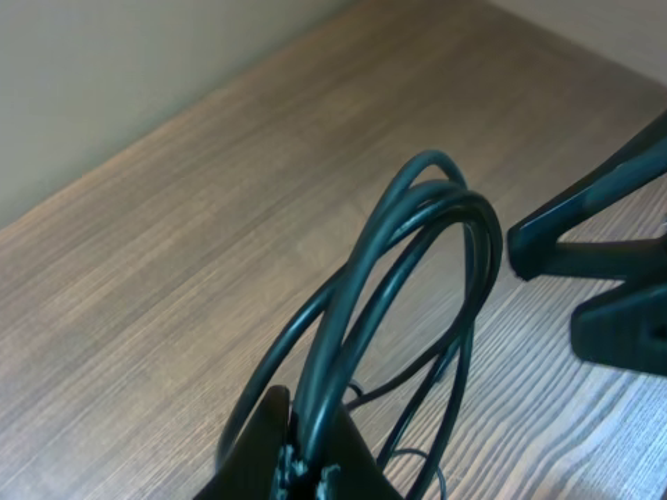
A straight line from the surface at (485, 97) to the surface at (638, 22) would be 23.5 cm long.
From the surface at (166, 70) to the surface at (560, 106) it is 56.6 cm.
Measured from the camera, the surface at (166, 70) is 61.4 cm away.
